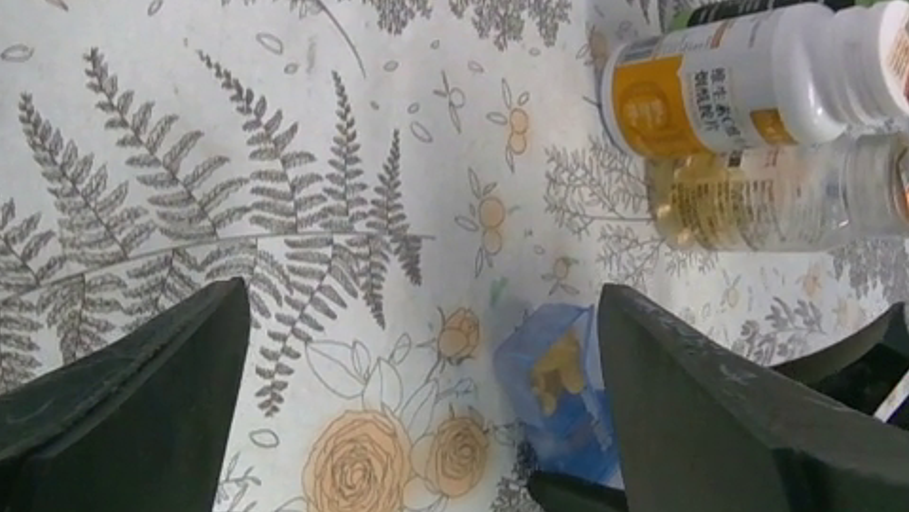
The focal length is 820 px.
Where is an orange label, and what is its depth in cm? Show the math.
Position in the image: (648, 93)
Opposite edges: (641, 63), (666, 156)
Size in the image = sqrt((666 - 641)^2 + (156 - 63)^2) = 96 px
Real size: about 3.8 cm
Depth = focal length * real size / size in the image = 820 * 3.8 / 96 = 32.5 cm
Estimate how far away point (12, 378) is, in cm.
18.0
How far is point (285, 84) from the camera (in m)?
0.231
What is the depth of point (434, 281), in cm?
26.6
